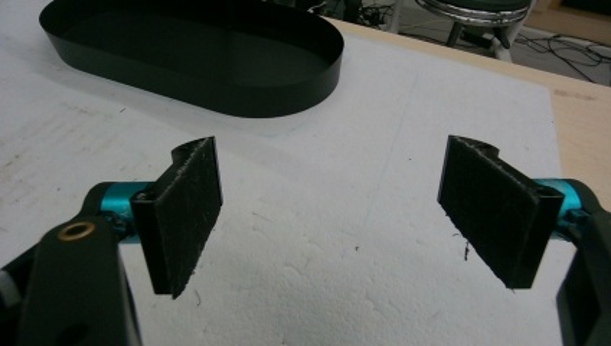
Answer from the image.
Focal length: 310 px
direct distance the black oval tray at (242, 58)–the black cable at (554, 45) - 229.1 centimetres
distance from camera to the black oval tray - 31.6 centimetres
